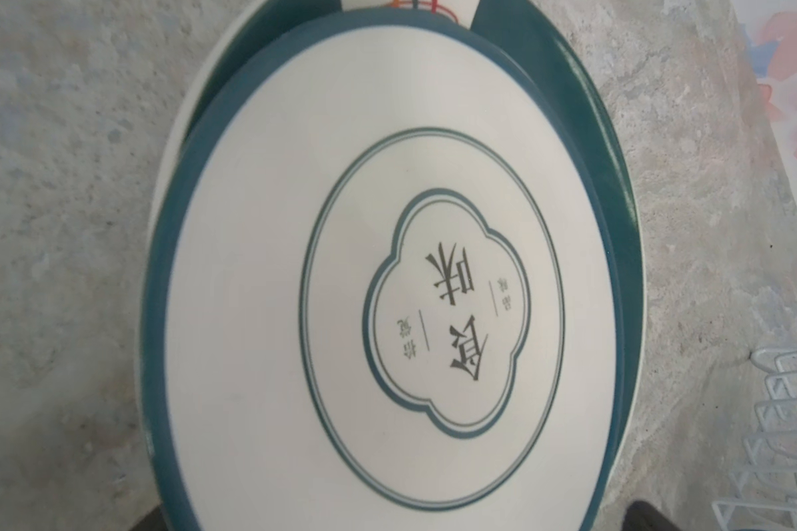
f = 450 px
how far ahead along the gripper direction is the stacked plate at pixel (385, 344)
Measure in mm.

47 millimeters

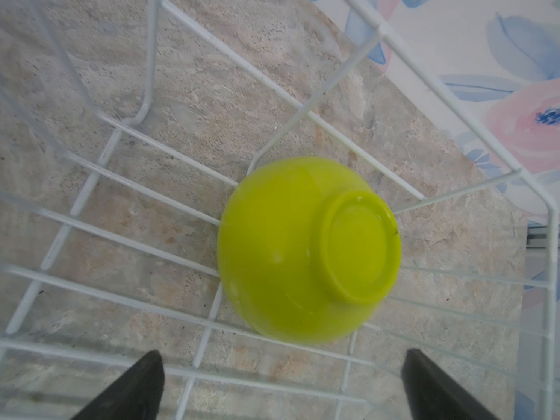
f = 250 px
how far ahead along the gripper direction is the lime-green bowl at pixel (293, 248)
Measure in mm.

36 millimeters

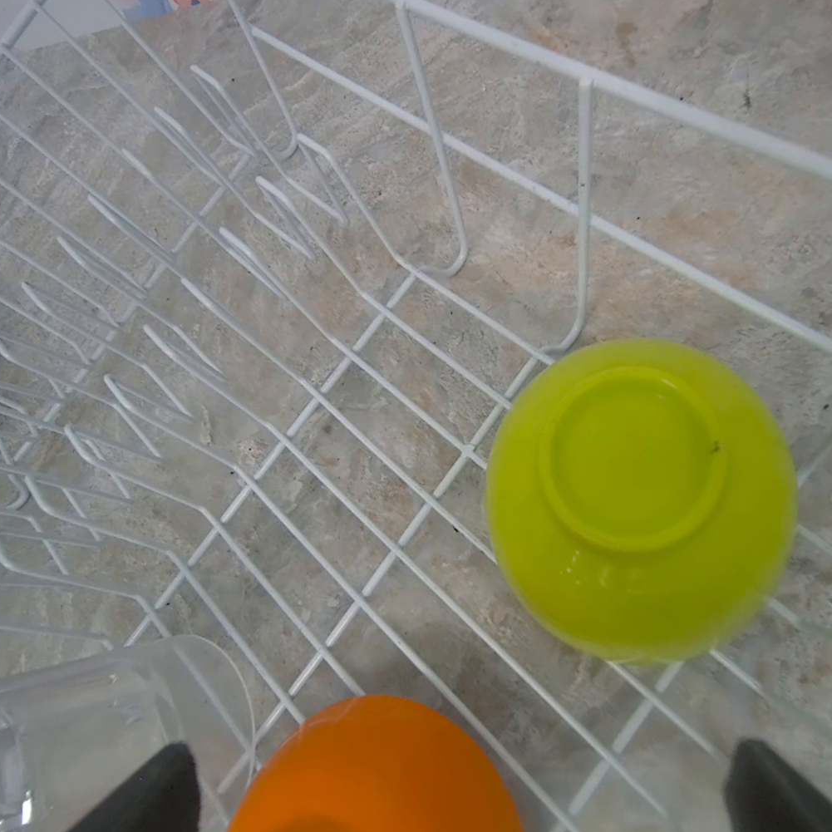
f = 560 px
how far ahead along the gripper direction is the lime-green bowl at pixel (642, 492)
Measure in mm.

77 millimeters

